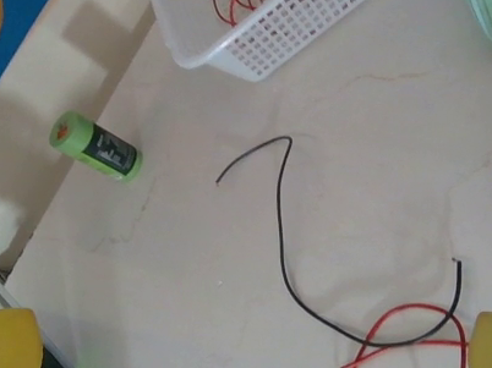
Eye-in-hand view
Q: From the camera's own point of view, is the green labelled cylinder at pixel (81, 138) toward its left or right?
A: Left
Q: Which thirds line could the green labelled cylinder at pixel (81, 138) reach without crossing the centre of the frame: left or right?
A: Left
